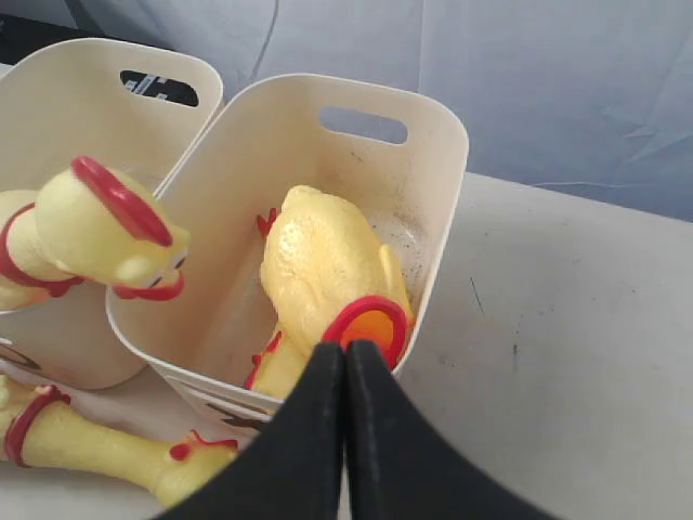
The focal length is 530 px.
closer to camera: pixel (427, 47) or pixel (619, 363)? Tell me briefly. Closer: pixel (619, 363)
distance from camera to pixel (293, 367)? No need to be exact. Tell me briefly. Looks like 31 centimeters.
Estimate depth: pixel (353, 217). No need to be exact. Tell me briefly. About 33 centimeters.
